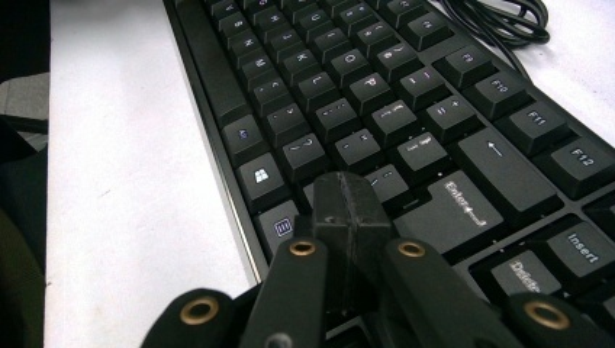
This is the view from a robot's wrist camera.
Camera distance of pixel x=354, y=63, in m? 0.144 m
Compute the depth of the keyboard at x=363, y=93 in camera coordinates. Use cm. 13.4 cm
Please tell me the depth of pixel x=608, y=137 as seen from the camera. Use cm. 12.6 cm
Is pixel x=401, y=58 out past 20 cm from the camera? nope
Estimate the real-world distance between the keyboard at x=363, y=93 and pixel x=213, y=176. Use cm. 7.9 cm
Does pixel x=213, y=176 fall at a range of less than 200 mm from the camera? yep
